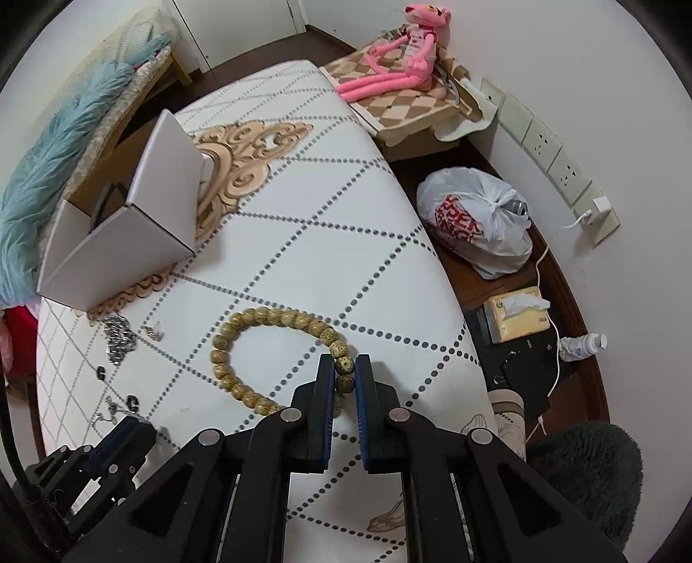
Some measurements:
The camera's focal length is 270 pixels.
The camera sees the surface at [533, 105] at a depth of 322 millimetres.
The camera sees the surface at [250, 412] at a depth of 134 millimetres.
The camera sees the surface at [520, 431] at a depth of 170 millimetres.
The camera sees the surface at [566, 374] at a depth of 438 millimetres.
